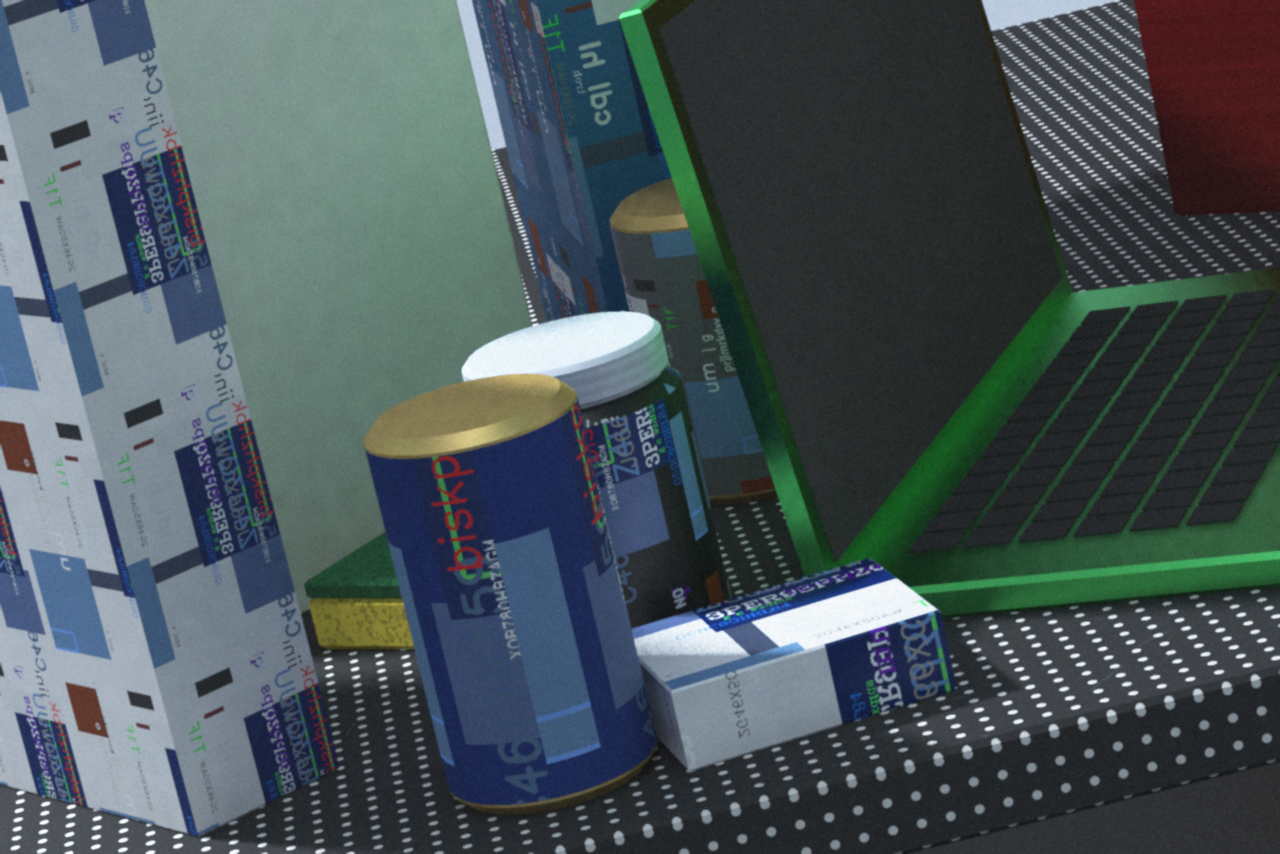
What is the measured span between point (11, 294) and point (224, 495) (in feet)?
0.301

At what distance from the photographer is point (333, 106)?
1.550m

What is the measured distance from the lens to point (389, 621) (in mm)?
1499

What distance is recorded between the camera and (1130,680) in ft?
4.323

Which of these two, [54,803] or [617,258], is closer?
[54,803]

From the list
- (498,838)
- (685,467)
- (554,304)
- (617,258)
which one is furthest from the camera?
(554,304)

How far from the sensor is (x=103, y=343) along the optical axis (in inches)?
52.34

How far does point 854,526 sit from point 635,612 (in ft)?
0.290

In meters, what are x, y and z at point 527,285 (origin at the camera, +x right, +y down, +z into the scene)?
(-0.051, -0.064, 1.973)

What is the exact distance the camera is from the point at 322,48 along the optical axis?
1545mm

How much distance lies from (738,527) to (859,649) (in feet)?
0.743

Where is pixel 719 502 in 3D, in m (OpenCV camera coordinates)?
(0.029, 0.027, 1.582)

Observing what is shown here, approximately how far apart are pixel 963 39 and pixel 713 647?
1.268 feet

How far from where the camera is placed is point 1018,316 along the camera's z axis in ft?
5.393

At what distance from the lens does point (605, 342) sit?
1.401 m

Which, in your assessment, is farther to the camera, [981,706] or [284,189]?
[284,189]

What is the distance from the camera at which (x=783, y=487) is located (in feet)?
4.626

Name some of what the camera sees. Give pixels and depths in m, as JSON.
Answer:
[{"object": "can", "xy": [512, 593], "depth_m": 1.297}, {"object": "laptop", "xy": [952, 320], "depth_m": 1.575}]
